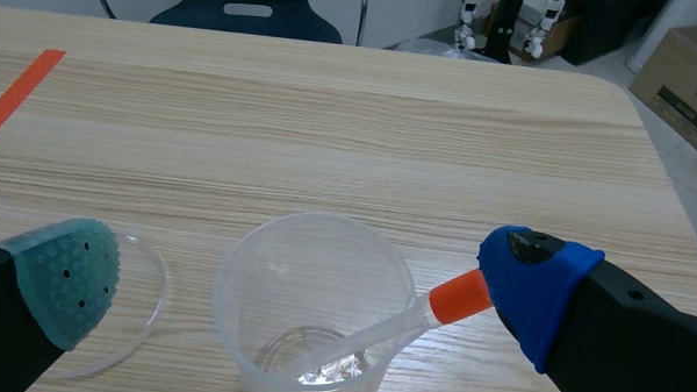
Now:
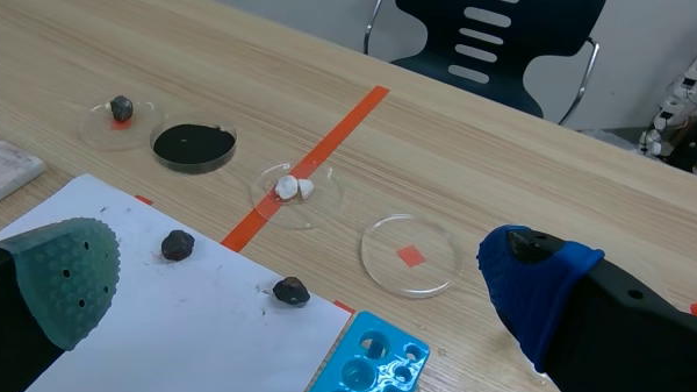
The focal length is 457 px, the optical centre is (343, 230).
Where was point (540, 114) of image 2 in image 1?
[337, 39]
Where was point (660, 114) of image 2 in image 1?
[464, 8]
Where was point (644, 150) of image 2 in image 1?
[461, 48]
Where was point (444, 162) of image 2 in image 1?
[144, 134]
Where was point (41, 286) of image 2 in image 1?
on the gripper
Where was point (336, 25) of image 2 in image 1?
out of view
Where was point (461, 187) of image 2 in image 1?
[170, 165]
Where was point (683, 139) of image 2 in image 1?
[492, 26]
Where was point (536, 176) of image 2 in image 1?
[278, 116]
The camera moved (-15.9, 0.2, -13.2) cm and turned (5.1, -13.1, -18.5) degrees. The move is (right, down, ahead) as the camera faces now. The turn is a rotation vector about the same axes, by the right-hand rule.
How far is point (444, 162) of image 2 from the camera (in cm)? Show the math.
In image 1: (144, 134)
Lens distortion: small
Without the rotation = (144, 134) rotated by (-5.1, 13.1, 18.5) degrees = (290, 142)
Parallax in x = 290 - 444 = -154 px
Pixels from centre = 290 - 343 = -53 px
Depth = (focal length * move right - pixels from centre * move ahead) / parallax = (457 * (-15.9) - (-53) * (-13.2)) / (-154) = (-7266.3 - 699.6) / (-154) = -7965.9 / (-154) = 51.7 cm
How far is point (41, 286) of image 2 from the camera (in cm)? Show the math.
In image 1: it moves with the camera, so can't triangulate
Estimated depth: about 8.8 cm
